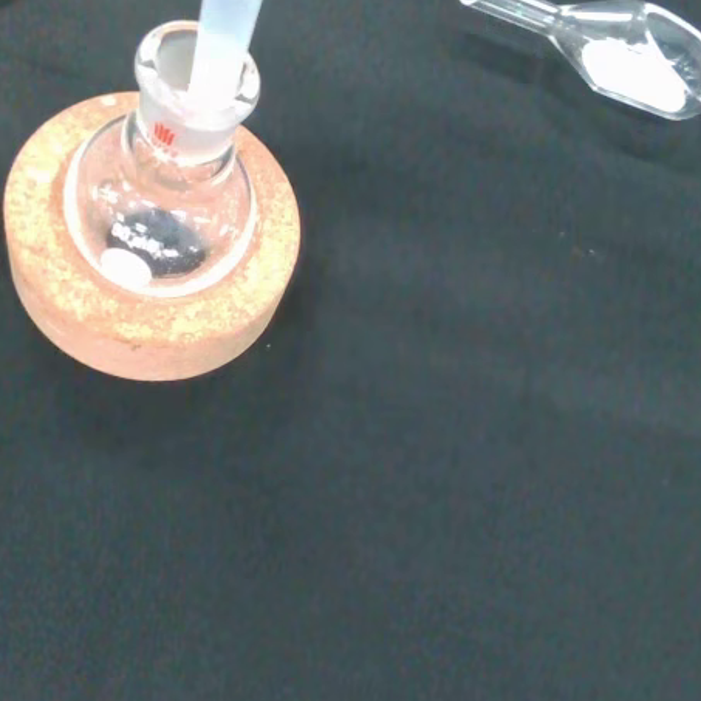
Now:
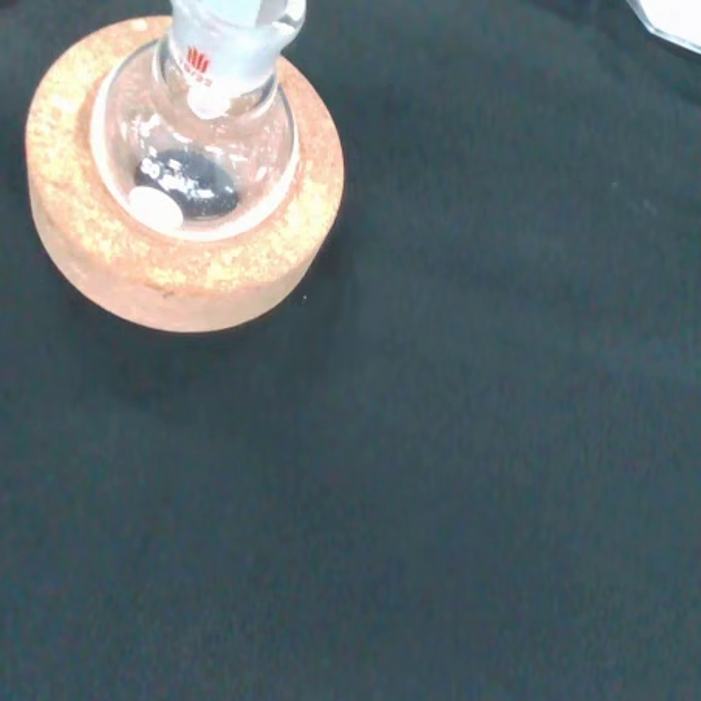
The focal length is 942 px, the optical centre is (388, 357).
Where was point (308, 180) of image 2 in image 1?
[266, 238]
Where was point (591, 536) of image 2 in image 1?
[543, 565]
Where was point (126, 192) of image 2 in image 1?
[97, 254]
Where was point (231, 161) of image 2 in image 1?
[194, 223]
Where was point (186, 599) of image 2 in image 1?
[157, 633]
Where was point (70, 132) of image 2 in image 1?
[44, 200]
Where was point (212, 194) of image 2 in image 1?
[177, 253]
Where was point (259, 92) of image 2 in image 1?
[219, 161]
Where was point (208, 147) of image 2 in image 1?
[173, 211]
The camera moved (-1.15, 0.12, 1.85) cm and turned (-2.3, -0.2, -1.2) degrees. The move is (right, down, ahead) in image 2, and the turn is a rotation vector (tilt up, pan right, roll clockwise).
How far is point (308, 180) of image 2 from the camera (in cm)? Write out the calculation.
Match in image 1: (266, 238)
Lens distortion: small
Corrected for the turn = (266, 238) rotated by (2.3, 0.2, 1.2) degrees = (272, 197)
Shift in x = 272 - 308 = -36 px
Pixels from centre = 272 - 388 = -116 px
Depth = (focal length × move right - pixels from centre × move ahead) / shift = (942 × (-1.15) - (-116) × 1.85) / (-36) = (-1083.3 - (-214.6)) / (-36) = -868.7 / (-36) = 24.1 cm
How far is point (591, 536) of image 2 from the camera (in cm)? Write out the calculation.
Match in image 1: (543, 565)
Lens distortion: small
Corrected for the turn = (543, 565) rotated by (2.3, 0.2, 1.2) degrees = (541, 529)
Shift in x = 541 - 591 = -50 px
Pixels from centre = 541 - 388 = 153 px
Depth = (focal length × move right - pixels from centre × move ahead) / shift = (942 × (-1.15) - 153 × 1.85) / (-50) = (-1083.3 - 283.05) / (-50) = -1366.35 / (-50) = 27.3 cm
